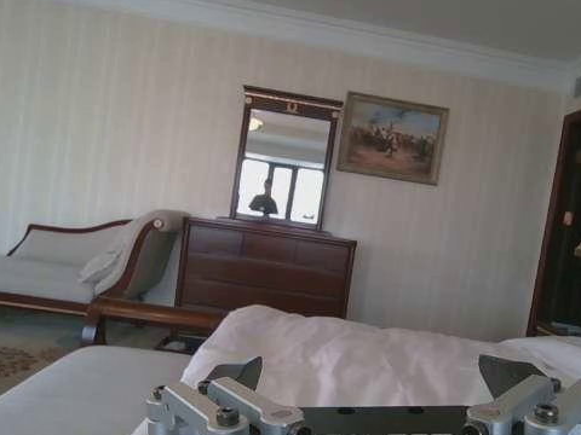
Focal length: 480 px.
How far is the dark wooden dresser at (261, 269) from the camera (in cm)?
321.6
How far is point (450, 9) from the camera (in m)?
3.184
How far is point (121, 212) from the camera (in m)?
3.569
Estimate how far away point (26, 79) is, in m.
3.425
